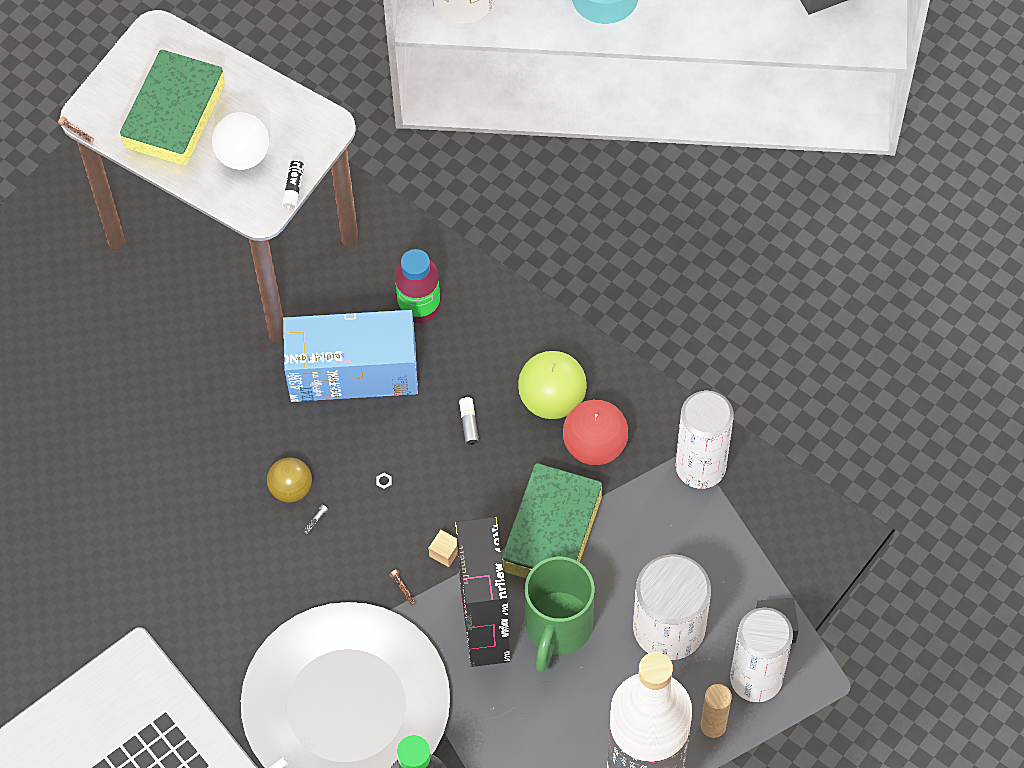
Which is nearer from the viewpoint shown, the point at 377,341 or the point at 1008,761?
the point at 377,341

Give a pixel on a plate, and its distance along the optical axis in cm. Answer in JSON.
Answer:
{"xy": [343, 689], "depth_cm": 268.1}

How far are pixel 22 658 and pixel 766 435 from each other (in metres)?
1.23

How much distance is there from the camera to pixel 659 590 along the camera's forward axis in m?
2.61

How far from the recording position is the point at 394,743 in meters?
2.65

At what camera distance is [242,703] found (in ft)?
8.72

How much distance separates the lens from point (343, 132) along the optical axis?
8.811 ft

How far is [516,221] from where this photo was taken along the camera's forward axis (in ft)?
12.23

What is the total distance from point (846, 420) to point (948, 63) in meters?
0.60

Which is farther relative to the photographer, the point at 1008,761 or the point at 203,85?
the point at 1008,761

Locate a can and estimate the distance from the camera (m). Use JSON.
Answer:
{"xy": [671, 606], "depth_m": 2.602}

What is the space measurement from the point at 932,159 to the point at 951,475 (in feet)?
1.61

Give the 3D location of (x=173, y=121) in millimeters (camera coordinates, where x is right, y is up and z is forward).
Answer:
(-340, 263, 2661)

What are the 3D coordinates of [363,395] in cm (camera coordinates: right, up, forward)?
(-15.8, -1.2, 282.5)

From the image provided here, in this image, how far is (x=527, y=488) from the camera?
2.74 meters

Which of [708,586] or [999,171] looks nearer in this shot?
[708,586]

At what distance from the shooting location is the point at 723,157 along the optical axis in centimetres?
376.9

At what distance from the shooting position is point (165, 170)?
2.67m

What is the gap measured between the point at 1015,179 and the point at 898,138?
0.18 metres
